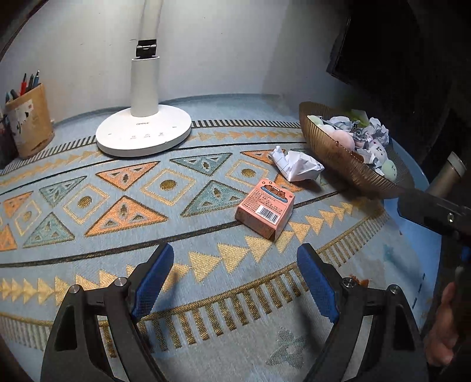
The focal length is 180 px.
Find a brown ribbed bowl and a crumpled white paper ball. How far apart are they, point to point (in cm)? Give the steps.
Brown ribbed bowl: at (338, 160), depth ≈ 20.3 cm
Crumpled white paper ball: at (296, 164), depth ≈ 21.6 cm
Difference in the image plane ≈ 5.8 cm
Depth difference = 21.6 - 20.3 = 1.3 cm
Distance = sqrt(difference in the image plane^2 + depth difference^2) = sqrt(5.8^2 + 1.3^2) = 5.9 cm
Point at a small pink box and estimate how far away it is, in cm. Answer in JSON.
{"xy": [265, 212], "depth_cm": 16.1}
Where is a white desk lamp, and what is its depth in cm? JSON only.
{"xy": [144, 134], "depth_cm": 21.7}
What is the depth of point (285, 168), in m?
0.230
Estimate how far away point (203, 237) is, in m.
0.154
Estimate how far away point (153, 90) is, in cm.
23.1
